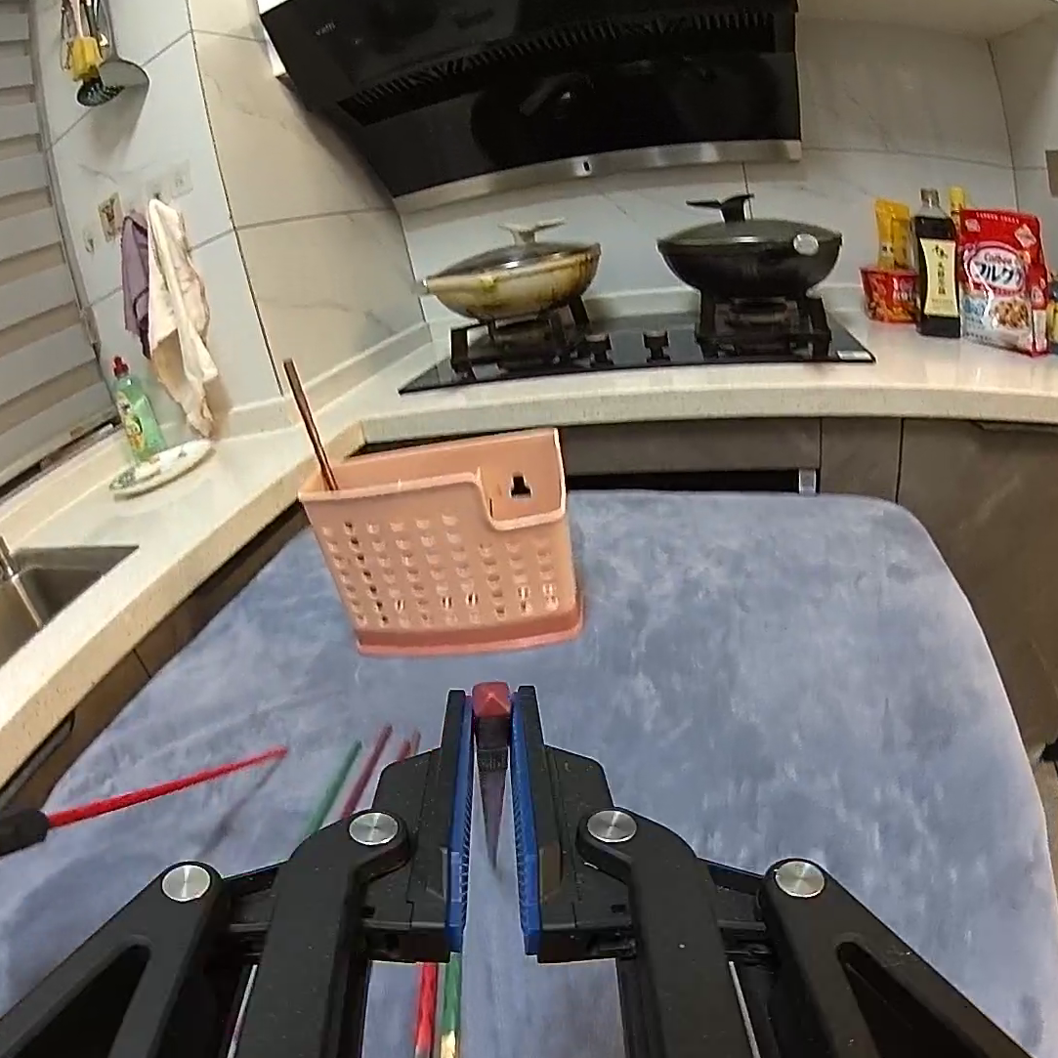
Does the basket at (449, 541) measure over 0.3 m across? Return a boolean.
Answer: false
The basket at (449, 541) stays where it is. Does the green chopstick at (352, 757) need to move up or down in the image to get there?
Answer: up
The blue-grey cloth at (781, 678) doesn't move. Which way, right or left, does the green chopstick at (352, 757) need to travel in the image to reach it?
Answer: right
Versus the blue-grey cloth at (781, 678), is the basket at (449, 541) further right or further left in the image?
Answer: left
